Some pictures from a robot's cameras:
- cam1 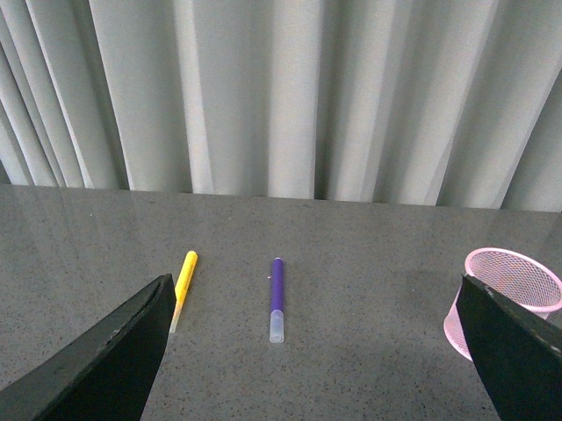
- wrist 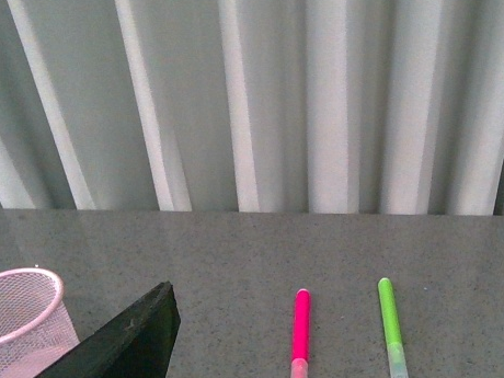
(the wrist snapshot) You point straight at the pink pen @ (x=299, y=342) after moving 2.3 cm left and 26.0 cm down.
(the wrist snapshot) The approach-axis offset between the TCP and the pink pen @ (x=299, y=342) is 21.9 cm.
